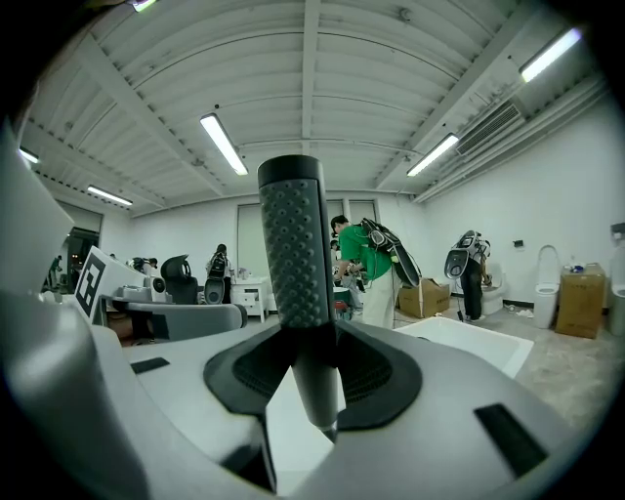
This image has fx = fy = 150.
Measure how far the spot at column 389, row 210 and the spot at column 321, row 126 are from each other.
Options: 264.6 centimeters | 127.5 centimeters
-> 264.6 centimeters
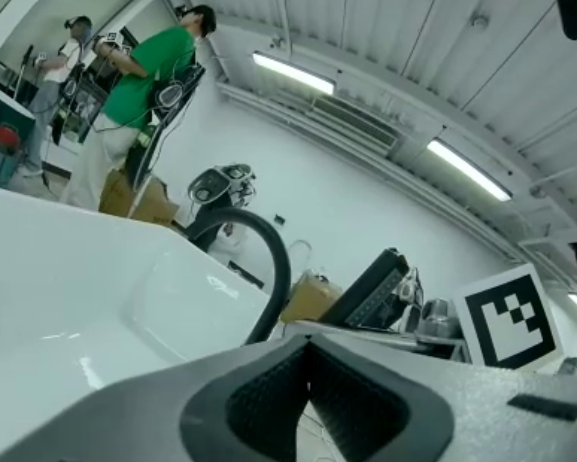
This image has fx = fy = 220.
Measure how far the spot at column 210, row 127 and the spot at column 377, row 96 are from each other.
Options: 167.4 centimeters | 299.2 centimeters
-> 299.2 centimeters
